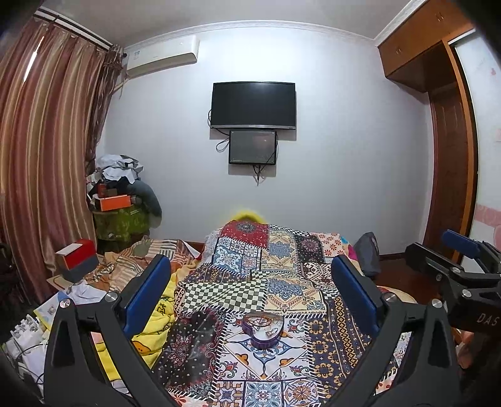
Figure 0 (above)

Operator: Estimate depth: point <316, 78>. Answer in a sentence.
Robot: It's roughly 1.47 m from the lens.
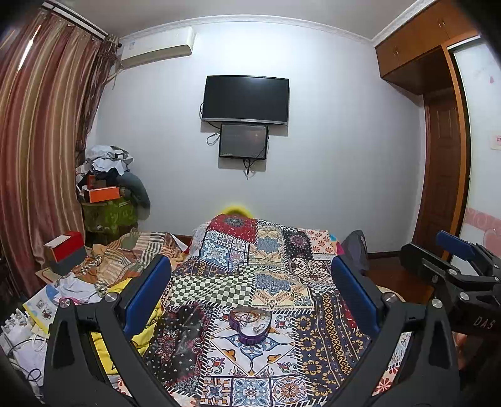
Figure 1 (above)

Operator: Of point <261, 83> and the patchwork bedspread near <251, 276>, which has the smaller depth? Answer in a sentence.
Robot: Pretty sure it's the patchwork bedspread near <251, 276>.
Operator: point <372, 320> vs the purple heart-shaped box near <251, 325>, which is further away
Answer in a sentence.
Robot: That would be the purple heart-shaped box near <251, 325>.
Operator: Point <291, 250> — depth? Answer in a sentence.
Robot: Its depth is about 0.90 m.
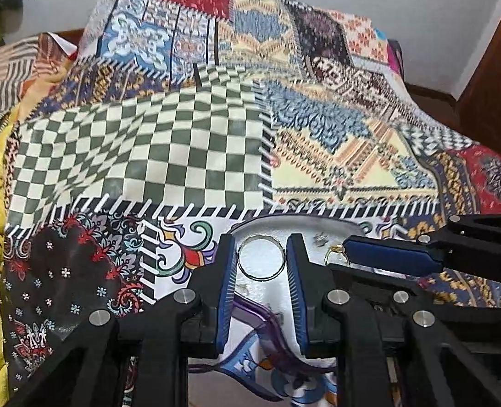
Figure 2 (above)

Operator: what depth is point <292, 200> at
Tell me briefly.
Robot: Somewhere near 0.21 m.
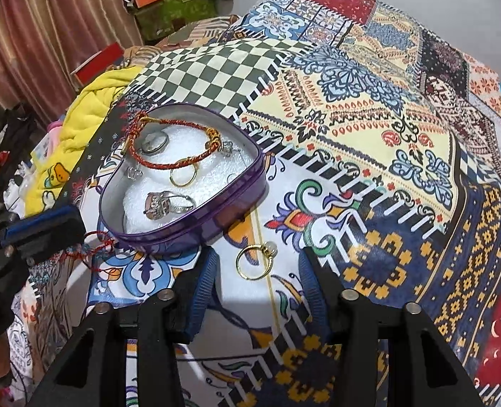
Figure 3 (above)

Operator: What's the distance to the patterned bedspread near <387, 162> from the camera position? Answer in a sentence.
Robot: That's 0.12 m.
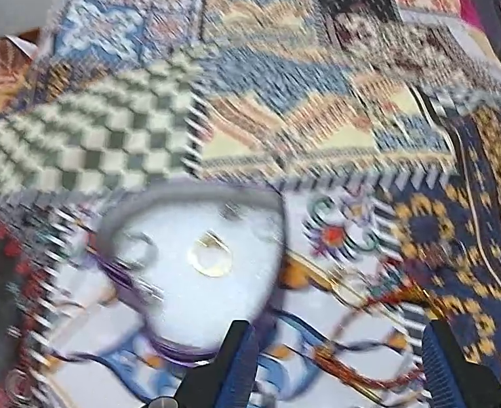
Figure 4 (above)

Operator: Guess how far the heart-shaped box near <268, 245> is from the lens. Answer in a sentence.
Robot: I'd say 0.19 m.
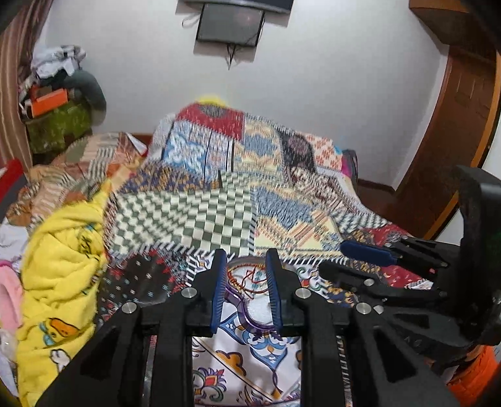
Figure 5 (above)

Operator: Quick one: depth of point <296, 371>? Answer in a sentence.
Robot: It's roughly 0.16 m from the lens.
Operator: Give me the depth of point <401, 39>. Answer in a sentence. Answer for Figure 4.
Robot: The depth is 0.55 m.
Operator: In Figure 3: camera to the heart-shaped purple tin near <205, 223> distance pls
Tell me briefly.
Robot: 0.11 m.
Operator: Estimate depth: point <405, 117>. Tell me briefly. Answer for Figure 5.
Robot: About 1.41 m from the camera.
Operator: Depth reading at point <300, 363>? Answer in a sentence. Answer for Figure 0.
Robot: Point <300, 363> sits about 0.28 m away.
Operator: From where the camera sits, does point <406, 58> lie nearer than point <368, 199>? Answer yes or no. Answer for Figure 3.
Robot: no
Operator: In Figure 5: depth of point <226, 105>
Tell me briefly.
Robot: 1.33 m.
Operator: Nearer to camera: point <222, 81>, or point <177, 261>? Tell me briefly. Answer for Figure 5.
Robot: Point <177, 261>.
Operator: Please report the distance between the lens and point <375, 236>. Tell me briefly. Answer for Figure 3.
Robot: About 0.11 m.
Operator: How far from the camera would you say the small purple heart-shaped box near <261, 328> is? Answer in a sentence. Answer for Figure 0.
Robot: It's 0.37 m away.
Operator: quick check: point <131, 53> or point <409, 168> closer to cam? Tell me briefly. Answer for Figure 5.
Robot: Should be point <131, 53>.
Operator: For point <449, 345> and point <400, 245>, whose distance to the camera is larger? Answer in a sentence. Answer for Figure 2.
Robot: It's point <400, 245>.
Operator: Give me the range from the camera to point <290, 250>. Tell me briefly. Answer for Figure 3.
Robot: 0.12 m or so.
